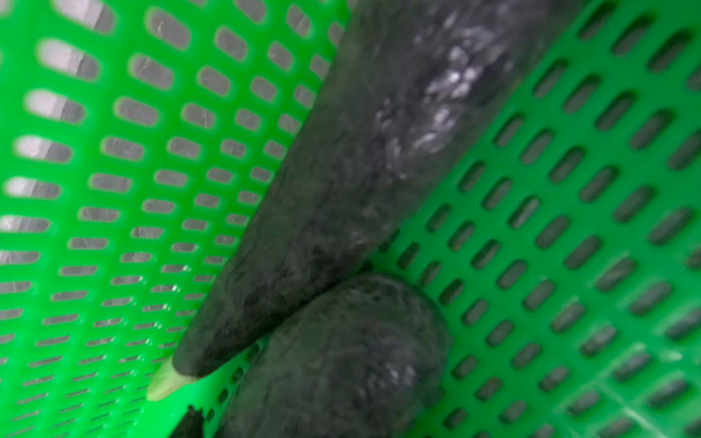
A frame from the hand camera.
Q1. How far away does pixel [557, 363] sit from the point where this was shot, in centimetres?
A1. Approximately 8.3 cm.

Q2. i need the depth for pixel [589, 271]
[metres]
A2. About 0.080 m.

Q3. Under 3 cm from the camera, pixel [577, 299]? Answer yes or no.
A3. no

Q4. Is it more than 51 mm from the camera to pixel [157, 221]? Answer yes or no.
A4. yes

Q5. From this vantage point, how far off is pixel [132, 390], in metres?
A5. Pixel [132, 390] sits about 0.105 m away.

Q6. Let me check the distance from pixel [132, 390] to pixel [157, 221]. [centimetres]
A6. Straight line: 7.3 cm.

